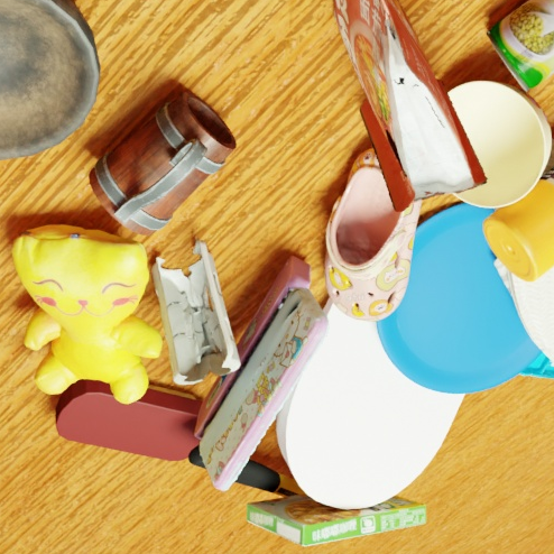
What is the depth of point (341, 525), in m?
1.186
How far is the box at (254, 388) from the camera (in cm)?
103.2
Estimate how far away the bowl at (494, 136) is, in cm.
96.8
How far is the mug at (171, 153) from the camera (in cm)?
89.1
